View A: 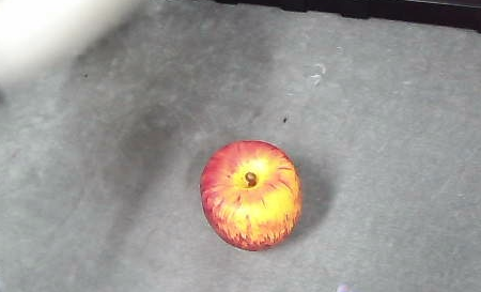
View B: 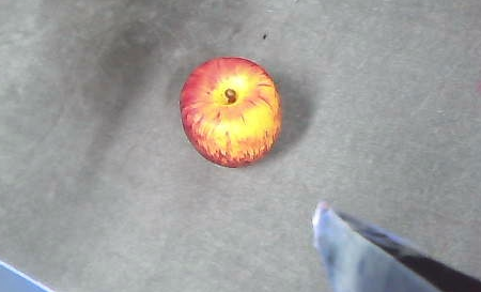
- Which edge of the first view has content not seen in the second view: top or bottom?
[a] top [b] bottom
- [a]
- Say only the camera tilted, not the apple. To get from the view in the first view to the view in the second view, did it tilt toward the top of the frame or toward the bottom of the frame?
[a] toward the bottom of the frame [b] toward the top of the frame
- [a]
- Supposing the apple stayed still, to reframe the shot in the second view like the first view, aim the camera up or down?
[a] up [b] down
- [a]
